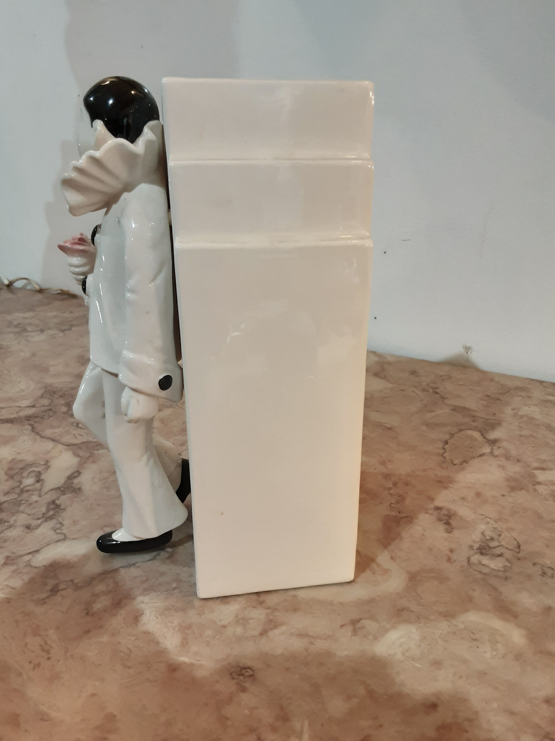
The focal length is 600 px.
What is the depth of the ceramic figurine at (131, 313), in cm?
37.9
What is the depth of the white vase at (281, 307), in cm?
39.2
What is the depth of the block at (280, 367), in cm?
39.2
